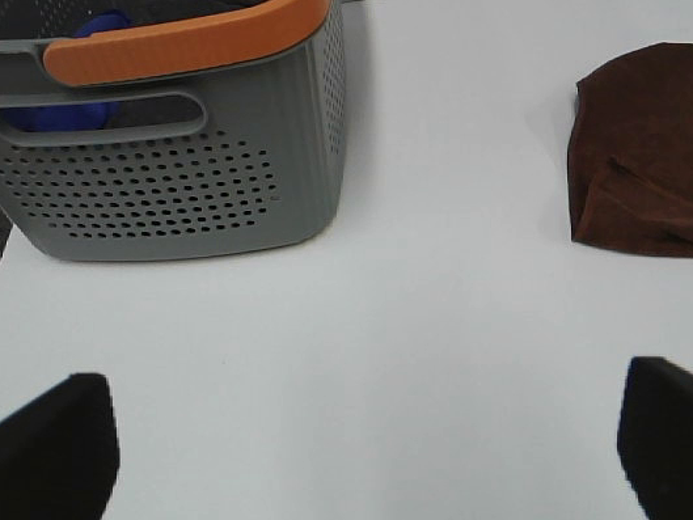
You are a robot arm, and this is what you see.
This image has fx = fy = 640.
From this vantage point, how far off is the surface at (x=216, y=134)? Roughly is fine. Tell me briefly.
=> About 379 millimeters.
How much distance separates the camera from the surface at (x=207, y=160)? Roughly is fine. Answer in a sentence.
=> The surface at (x=207, y=160) sits about 395 millimeters away.
What's the camera's distance to the surface at (x=455, y=295)? Roughly is fine. Tell me briefly.
=> Looks like 436 millimeters.
Give an estimate of the distance between the surface at (x=455, y=295) and the surface at (x=216, y=134). Roughly is fine. Tell me briefly.
=> Around 187 millimeters, point to point.
Give the depth of the surface at (x=345, y=455) relative to the camera. Roughly is fine. Answer in a sentence.
=> The camera is 375 millimeters from the surface at (x=345, y=455).
The surface at (x=527, y=68) is further than the surface at (x=368, y=455) by how much? Roughly is fine. Tell me briefly.
=> Roughly 212 millimeters farther from the camera.
What depth would a depth sensor at the camera report for the surface at (x=237, y=379)? Roughly is fine. Tell me briefly.
=> 414 millimeters from the camera.
